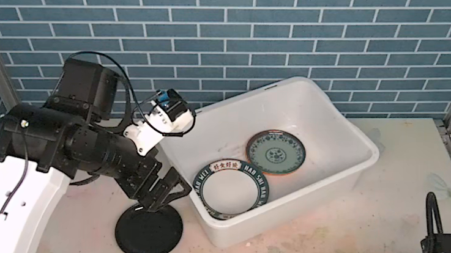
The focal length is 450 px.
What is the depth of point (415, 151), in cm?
119.6
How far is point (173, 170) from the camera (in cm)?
60.2
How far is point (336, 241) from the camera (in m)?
1.01
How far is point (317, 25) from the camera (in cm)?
104.4
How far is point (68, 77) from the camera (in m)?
0.53
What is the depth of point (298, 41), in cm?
107.4
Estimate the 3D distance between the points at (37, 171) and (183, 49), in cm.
71.4
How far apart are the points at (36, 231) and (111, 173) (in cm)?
14.7
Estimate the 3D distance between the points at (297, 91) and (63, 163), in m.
0.77
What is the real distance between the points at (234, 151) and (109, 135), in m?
0.60
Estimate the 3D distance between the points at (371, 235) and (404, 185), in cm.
17.7
